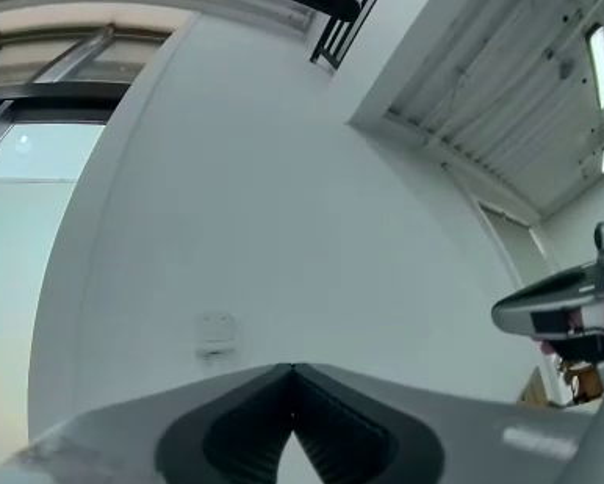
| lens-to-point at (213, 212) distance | 24.3 inches. |
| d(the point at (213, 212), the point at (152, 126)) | 17.2 inches. |
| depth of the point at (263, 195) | 28.7 inches. |
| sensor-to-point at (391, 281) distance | 30.3 inches. |
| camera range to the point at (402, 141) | 62.4 inches. |
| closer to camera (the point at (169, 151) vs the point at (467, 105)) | The point at (169, 151). |
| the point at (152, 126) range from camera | 27.1 inches. |
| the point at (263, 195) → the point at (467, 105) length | 75.6 inches. |
